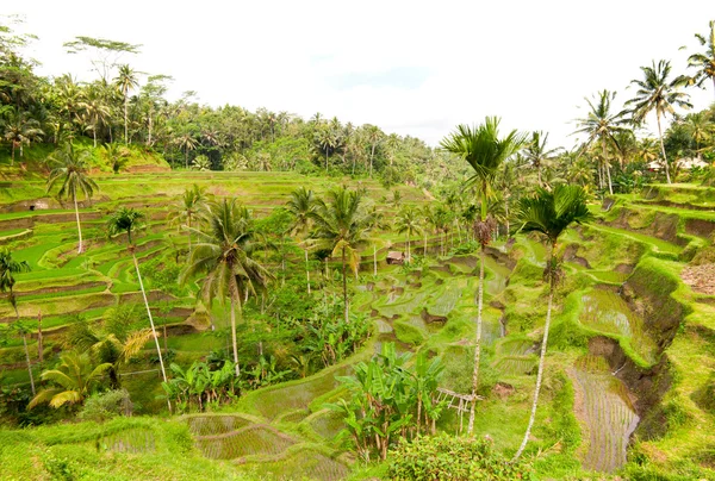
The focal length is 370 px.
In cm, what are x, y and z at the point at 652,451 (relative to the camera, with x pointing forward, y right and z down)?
(1071, 862, 618)

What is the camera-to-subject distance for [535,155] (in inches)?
2084

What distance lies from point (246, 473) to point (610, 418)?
14080mm

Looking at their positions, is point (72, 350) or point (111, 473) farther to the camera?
point (72, 350)

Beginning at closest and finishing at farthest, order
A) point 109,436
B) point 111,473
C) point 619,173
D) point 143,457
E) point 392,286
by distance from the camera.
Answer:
point 111,473, point 143,457, point 109,436, point 392,286, point 619,173

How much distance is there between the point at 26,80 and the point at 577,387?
229ft

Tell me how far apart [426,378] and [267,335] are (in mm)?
12013

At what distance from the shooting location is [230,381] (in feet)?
70.4

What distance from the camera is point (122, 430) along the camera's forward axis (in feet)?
44.8

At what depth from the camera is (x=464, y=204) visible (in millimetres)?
64938

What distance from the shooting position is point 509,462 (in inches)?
353

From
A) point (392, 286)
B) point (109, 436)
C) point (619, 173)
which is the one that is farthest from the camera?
point (619, 173)

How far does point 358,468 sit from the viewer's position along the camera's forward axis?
42.3 feet

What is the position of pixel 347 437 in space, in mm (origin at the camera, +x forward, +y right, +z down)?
(15180, -420, 8172)

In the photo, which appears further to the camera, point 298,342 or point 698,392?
point 298,342

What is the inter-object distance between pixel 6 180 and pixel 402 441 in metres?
58.1

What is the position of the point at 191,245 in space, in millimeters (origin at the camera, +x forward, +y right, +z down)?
(40219, -18251, 589)

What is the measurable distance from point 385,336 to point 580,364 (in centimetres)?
1376

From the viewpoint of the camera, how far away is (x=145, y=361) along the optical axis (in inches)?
985

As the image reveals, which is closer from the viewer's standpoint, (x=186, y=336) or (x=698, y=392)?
(x=698, y=392)

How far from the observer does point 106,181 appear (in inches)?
2168

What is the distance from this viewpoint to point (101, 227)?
42062 millimetres

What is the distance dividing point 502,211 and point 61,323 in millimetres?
53115
